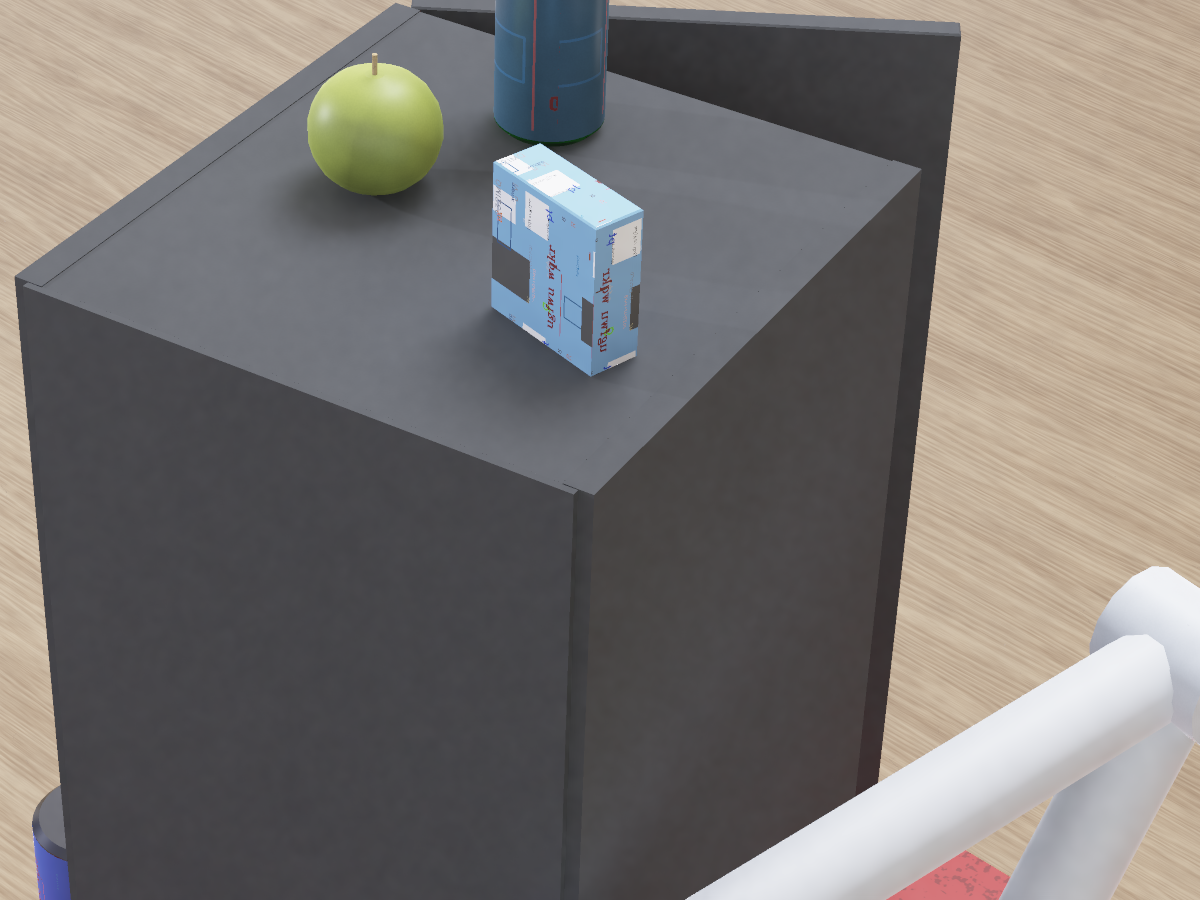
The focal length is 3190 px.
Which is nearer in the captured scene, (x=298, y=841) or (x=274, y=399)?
(x=274, y=399)

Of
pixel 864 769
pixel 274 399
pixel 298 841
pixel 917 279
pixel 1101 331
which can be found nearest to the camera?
pixel 274 399

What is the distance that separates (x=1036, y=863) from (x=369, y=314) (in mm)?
438

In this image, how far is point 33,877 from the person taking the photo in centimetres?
276.1

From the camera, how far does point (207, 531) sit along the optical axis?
55.73 inches

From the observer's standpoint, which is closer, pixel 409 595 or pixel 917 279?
pixel 409 595

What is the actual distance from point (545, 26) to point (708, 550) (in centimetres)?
25.5

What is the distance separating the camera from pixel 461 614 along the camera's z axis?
1.357 metres

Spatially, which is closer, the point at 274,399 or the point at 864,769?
the point at 274,399

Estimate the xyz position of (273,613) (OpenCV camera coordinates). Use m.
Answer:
(-0.146, 0.073, 1.421)

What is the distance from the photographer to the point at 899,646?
305.3 cm

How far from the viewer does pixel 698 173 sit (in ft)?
4.893

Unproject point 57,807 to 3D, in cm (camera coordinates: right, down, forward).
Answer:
(-30.5, 20.1, 179.5)

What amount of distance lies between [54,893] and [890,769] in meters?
1.259

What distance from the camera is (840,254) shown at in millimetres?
1442

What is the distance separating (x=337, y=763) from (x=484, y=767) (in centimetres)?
8.6

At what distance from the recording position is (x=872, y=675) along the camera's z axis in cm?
185.8

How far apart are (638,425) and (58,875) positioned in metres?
0.605

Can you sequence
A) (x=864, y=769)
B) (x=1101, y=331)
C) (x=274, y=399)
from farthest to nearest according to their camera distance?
(x=1101, y=331), (x=864, y=769), (x=274, y=399)

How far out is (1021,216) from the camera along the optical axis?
3.695 meters

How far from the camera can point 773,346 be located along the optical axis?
140.6 cm

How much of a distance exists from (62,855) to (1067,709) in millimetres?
598

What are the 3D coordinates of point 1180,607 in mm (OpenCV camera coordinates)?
(276, 75, 1515)
